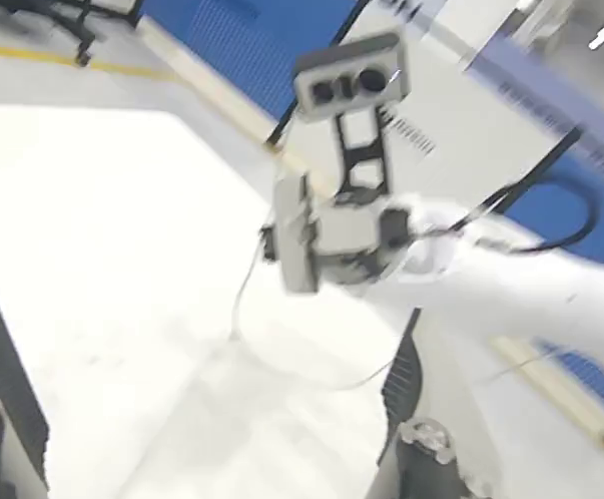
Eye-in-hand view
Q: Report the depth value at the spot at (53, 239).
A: The spot at (53, 239) sits about 41.6 cm away.
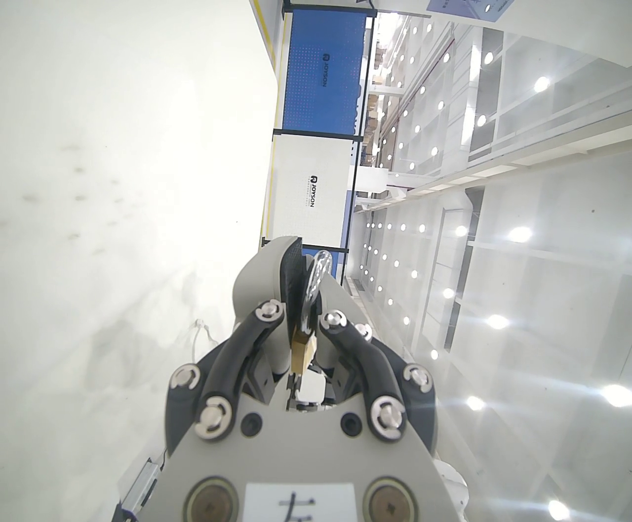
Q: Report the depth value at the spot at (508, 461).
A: The spot at (508, 461) sits about 468.5 cm away.
